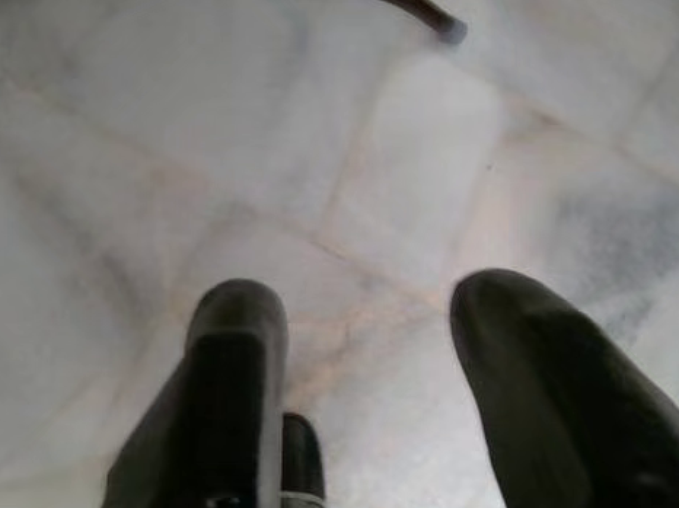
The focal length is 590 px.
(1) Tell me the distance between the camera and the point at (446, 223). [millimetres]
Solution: 677 mm
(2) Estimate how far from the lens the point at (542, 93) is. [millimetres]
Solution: 702 mm
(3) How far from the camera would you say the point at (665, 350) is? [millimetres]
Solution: 670 mm
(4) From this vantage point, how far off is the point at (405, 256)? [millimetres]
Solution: 670 mm
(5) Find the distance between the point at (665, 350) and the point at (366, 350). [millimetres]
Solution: 330 mm
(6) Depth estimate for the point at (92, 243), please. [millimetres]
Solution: 659 mm
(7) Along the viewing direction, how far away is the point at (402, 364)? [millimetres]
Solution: 653 mm
